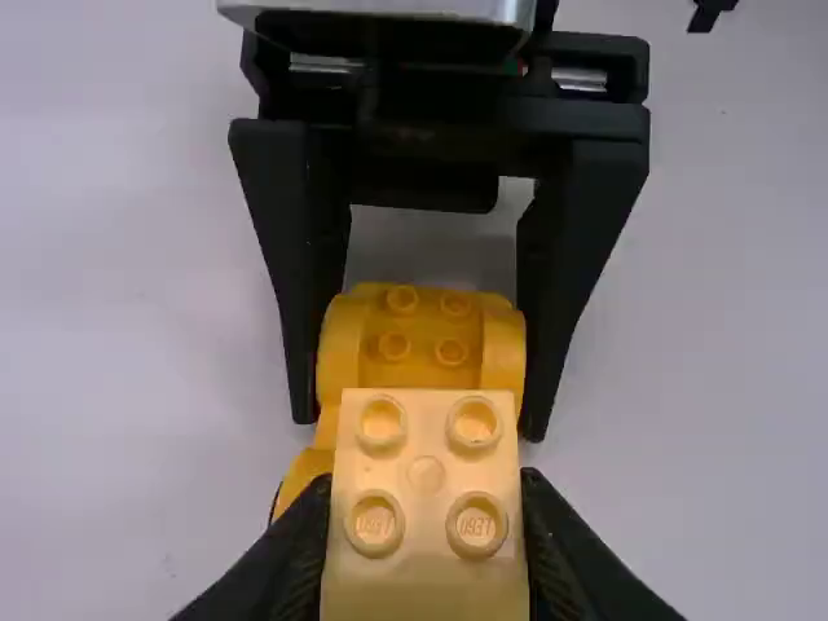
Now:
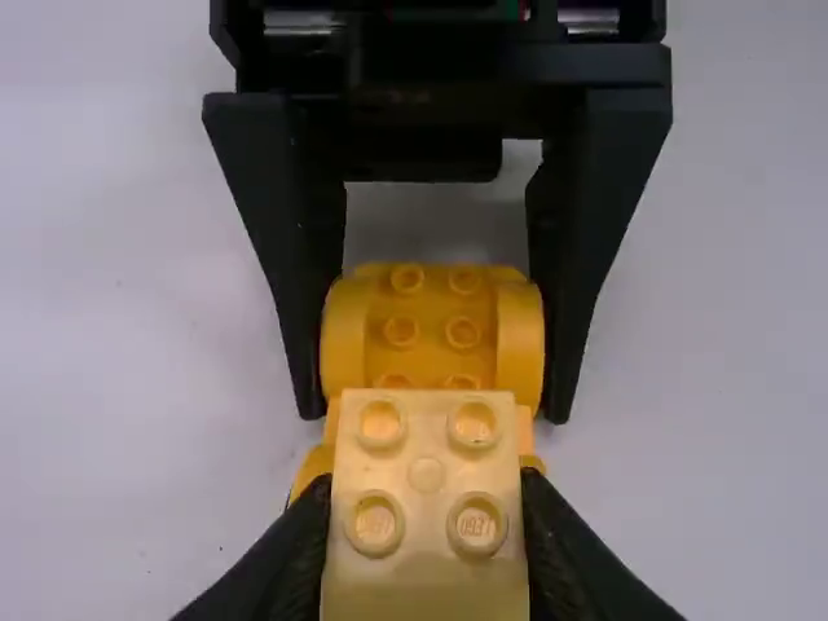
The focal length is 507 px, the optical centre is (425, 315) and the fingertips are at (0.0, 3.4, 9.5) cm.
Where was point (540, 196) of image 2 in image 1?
[529, 231]
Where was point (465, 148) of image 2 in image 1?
[463, 182]
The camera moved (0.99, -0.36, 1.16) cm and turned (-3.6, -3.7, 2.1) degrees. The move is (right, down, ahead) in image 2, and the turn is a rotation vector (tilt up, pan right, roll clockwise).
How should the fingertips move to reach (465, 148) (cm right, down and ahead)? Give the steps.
Same point in image 1: (463, 182)
Lens distortion: small
Corrected for the turn = (463, 182) rotated by (3.6, 3.7, -2.1) degrees = (492, 144)
Shift in x = 492 - 465 = 27 px
Pixels from centre = 492 - 425 = 67 px
Depth = (focal length · move right - pixels from centre · move ahead) / shift = (507 · 0.99 - 67 · 1.16) / 27 = (501.93 - 77.72) / 27 = 424.21 / 27 = 15.7 cm
Right of the camera = (x - centre x) · depth / focal length = (465 - 425) · 15.7 / 507 = 1.2 cm
Down from the camera = (y - centre y) · depth / focal length = (148 - 315) · 15.7 / 507 = -5.2 cm
From the fingertips = (right, down, depth) - fingertips = (1.2, -5.2, 15.7) - (0.0, 3.4, 9.5) = (1.2, -8.6, 6.2) cm
Is that point where the fingertips would close? no
